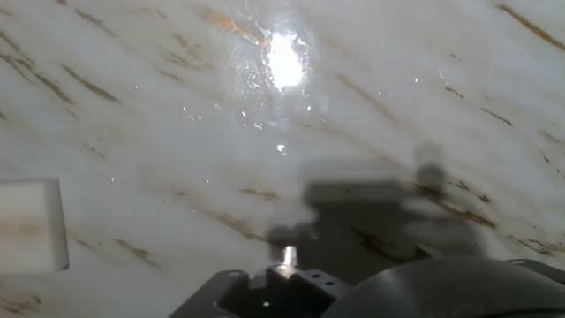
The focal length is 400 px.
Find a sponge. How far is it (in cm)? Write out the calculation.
Position in the image: (33, 253)
Opposite edges: (29, 180), (34, 272)
Size in the image = √((34 − 29)² + (272 − 180)²) = 92 px
True size ≈ 9.6 cm
Depth = focal length × true size ÷ size in the image = 400 × 9.6 ÷ 92 = 41.7 cm
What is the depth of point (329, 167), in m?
0.431
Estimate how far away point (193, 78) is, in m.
0.421
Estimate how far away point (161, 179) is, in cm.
43.4
